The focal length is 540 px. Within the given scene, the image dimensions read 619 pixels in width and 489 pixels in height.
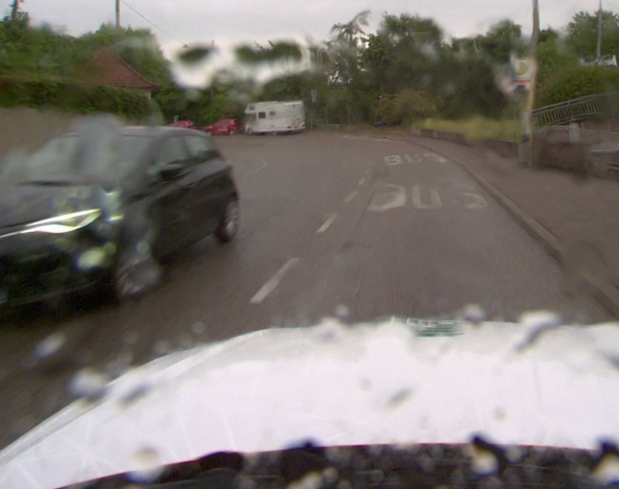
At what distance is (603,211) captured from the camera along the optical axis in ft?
25.8

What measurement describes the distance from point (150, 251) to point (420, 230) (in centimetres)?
362

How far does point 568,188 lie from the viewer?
1046 centimetres

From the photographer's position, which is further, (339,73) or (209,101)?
(209,101)

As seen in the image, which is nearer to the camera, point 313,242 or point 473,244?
point 473,244

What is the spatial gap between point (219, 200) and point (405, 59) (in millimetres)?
39202

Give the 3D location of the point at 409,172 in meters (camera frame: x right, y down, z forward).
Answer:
(3.07, -2.11, 16.27)

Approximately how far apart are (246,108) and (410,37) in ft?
54.3

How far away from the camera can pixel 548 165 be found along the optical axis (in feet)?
50.2

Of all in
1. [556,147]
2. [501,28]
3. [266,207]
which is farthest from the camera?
[501,28]

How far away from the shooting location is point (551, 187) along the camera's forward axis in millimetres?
10719

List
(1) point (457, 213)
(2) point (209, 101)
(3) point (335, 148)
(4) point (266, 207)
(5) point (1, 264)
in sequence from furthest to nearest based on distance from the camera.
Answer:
(2) point (209, 101) > (3) point (335, 148) > (4) point (266, 207) > (1) point (457, 213) > (5) point (1, 264)

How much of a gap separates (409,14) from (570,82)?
97.2ft

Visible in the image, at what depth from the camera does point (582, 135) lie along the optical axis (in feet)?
47.8

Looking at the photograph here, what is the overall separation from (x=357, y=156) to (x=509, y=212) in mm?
15832

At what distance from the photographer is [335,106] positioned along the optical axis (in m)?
49.0

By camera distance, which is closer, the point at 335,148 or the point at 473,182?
the point at 473,182

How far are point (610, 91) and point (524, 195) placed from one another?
1170 centimetres

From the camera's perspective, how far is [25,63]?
1720 cm

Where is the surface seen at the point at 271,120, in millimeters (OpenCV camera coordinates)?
(-3329, -10779, 48112)

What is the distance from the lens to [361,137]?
3794cm

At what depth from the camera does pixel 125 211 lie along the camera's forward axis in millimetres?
5244

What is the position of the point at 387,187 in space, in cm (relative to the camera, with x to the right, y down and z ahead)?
(189, -132, 1290)
